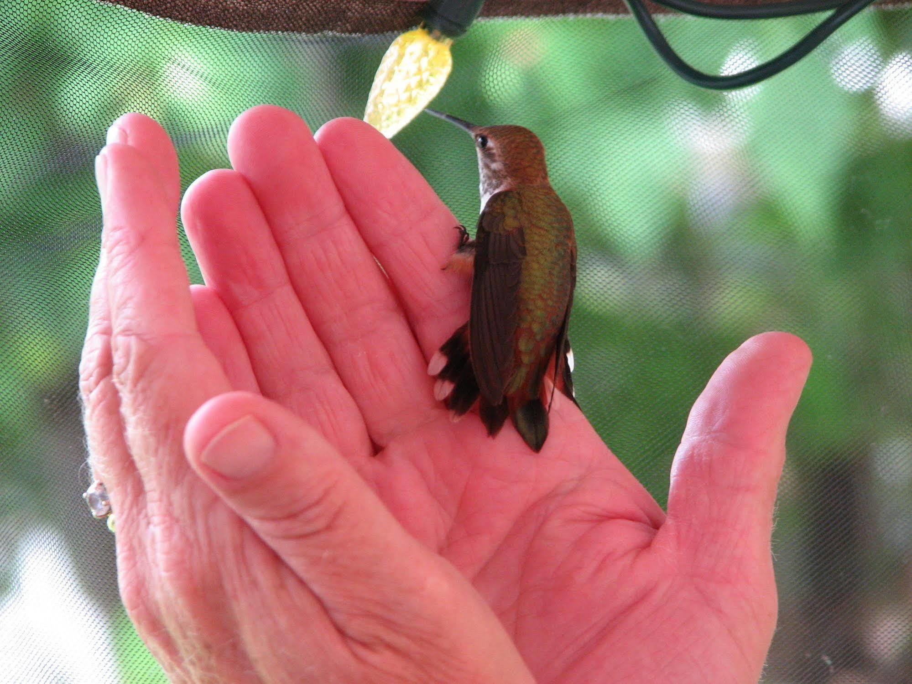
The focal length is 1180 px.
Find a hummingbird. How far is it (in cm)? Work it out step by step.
Location: (513, 290)
Opposite edges: (515, 126), (526, 443)
Size in pixels = sqrt((526 - 515)^2 + (443 - 126)^2) = 317 px
Physical size ≈ 6.8 cm
Distance from the camera = focal length * physical size / size in pixels = 1180 * 6.8 / 317 = 25.3 cm
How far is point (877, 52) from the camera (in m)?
0.287
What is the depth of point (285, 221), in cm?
24.2
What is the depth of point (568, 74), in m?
0.290
